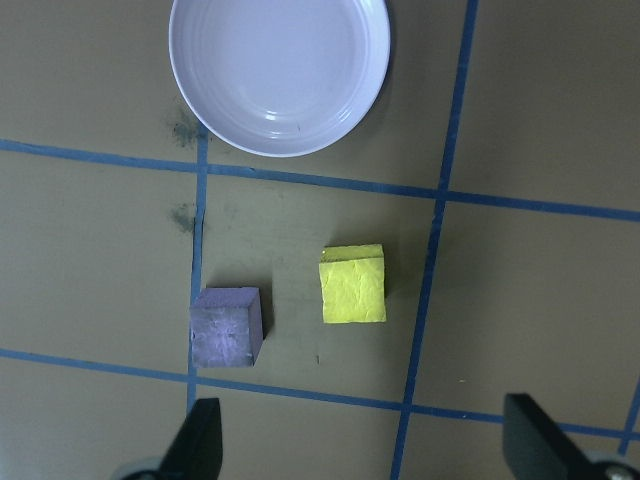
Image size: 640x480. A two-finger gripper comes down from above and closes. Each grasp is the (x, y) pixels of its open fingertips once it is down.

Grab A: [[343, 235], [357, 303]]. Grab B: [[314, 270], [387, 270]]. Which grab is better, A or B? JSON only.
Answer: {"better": "B", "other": "finger_hits_object"}

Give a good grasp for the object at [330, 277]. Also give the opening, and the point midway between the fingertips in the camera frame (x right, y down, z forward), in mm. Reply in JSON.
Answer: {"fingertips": [[312, 284], [393, 276]], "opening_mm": 76, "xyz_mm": [25, 40, 431]}

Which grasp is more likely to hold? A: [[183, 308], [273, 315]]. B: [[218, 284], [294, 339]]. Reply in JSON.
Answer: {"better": "A", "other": "slips"}

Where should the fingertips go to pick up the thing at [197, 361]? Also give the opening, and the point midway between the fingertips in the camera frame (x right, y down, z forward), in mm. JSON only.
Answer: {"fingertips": [[191, 296], [267, 350]], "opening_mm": 90, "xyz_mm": [-93, 84, 447]}

